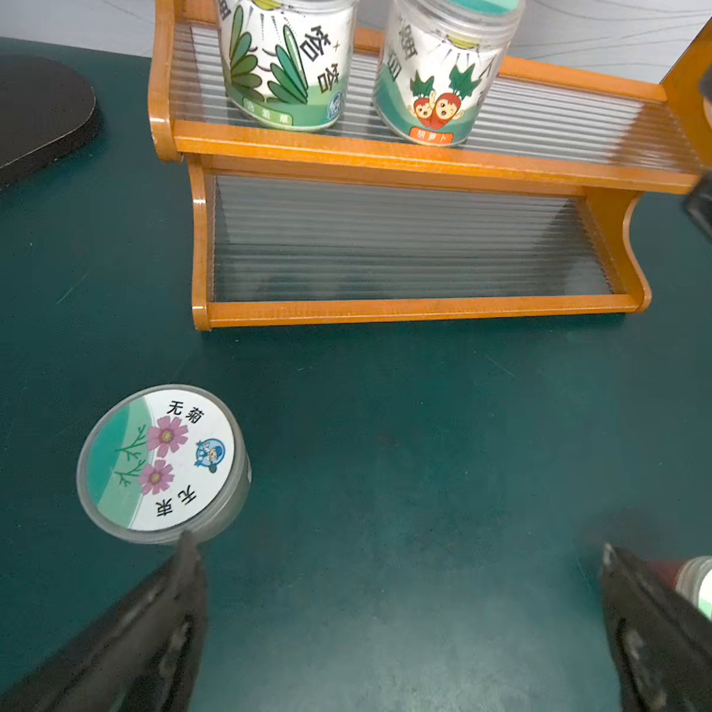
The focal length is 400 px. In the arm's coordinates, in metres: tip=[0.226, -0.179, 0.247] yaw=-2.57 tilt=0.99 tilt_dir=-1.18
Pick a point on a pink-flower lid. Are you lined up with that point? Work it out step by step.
Pink-flower lid: at (163, 461)
Spot straight below the gripper: (321, 574)
Offset right in the picture ≈ -0.100 m
Offset up in the picture ≈ 0.053 m
Picture right, in the arm's axes = (cos(yaw), sin(yaw)) = (cos(-2.57), sin(-2.57)) = (-0.841, -0.541)
Picture up, in the arm's axes = (-sin(yaw), cos(yaw)) = (0.541, -0.841)
Move = offset right × picture right + offset up × picture up = -0.100 × (-0.841, -0.541) + 0.053 × (0.541, -0.841) = (0.113, 0.010) m
Target = tip + move = (0.226, -0.179) + (0.113, 0.010) = (0.339, -0.169) m
Length of the move = √(0.113² + 0.010²) = 0.113 m
Lined up (within 0.02 m)? 0.113 ≥ 0.02, so no
